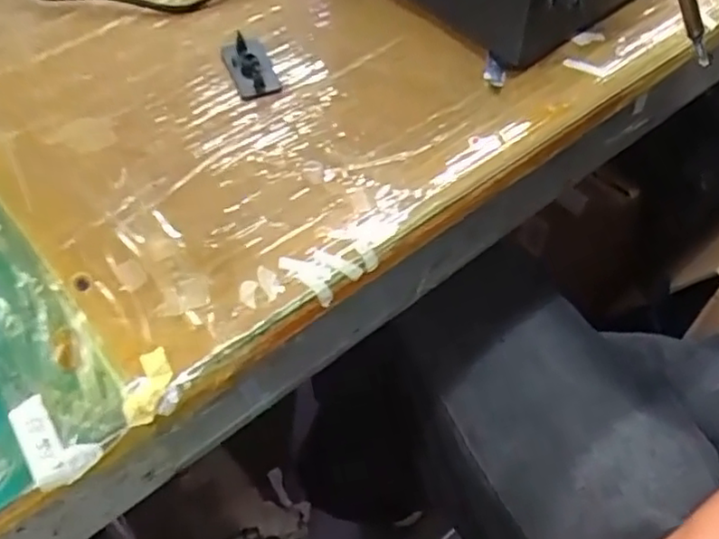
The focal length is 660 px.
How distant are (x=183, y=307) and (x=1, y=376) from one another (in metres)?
0.06

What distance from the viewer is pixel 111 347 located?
0.744 feet

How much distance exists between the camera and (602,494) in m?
0.38

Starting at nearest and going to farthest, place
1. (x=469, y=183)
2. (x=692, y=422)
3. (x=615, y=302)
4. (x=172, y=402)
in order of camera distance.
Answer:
(x=172, y=402) < (x=469, y=183) < (x=692, y=422) < (x=615, y=302)

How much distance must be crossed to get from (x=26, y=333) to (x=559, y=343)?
0.33 meters

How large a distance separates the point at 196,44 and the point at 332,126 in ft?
0.31

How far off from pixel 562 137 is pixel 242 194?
145mm

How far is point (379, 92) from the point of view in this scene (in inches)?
12.04

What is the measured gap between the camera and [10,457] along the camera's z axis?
20.5 cm

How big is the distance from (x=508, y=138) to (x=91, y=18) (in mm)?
233

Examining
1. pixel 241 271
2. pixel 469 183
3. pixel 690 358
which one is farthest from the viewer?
pixel 690 358

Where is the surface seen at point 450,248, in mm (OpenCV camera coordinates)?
(41, -9, 294)

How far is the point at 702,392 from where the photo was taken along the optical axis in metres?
0.44

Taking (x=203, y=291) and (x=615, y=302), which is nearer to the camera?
(x=203, y=291)

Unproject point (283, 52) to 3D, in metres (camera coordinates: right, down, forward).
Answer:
(-0.037, -0.105, 0.319)

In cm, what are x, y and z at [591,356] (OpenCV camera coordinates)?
(15.6, 5.9, 44.4)

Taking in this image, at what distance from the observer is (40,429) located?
0.21 meters

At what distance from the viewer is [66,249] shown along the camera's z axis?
25.2 cm

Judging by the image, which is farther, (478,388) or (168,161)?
(478,388)

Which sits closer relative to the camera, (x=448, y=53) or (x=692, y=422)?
(x=448, y=53)

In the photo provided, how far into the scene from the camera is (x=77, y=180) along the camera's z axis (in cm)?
27.2

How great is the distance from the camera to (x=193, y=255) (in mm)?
247

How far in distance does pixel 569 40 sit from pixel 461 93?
68 mm
